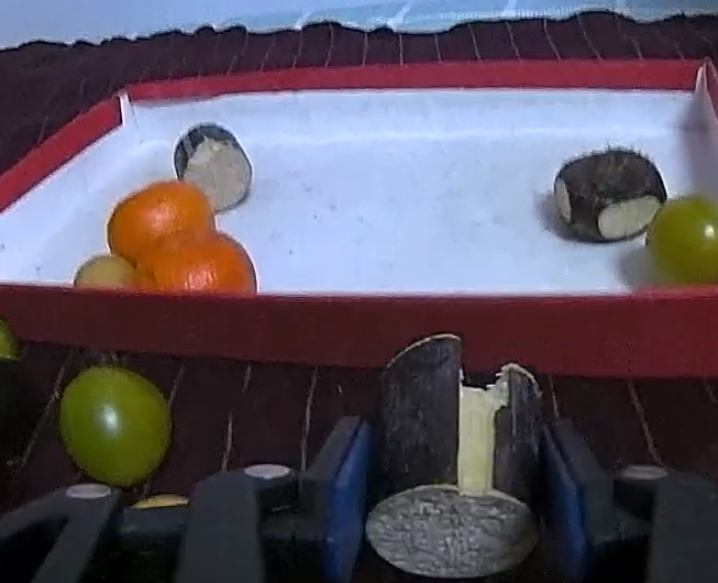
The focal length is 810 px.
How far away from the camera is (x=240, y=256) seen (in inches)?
11.00

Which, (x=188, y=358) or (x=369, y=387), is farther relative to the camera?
(x=188, y=358)

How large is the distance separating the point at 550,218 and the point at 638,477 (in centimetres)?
22.9

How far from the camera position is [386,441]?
131mm

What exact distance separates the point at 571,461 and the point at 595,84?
295mm

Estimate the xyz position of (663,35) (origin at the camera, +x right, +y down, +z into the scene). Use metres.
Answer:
(0.196, -0.166, 0.490)

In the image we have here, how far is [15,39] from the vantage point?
46.14 inches

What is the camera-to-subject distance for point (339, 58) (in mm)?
539

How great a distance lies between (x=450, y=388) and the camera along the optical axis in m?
0.132

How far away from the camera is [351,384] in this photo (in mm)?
253

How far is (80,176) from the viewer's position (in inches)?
16.12

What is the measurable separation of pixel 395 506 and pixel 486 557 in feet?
0.057

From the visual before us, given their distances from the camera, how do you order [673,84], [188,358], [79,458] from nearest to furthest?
[79,458]
[188,358]
[673,84]

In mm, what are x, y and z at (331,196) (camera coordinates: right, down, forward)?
(-12, -42, 361)

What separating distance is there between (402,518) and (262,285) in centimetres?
19.5

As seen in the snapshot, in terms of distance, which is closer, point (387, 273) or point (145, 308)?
point (145, 308)

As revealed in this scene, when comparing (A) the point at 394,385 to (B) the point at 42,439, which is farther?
(B) the point at 42,439

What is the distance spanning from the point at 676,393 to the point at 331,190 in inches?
7.57

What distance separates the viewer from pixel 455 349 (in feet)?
0.455

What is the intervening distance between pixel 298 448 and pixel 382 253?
104 millimetres

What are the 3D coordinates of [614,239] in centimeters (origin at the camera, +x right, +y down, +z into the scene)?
(9.3, -1.9, 29.0)

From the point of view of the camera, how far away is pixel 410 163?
376 millimetres

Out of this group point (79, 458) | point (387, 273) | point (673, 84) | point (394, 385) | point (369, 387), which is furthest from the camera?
point (673, 84)
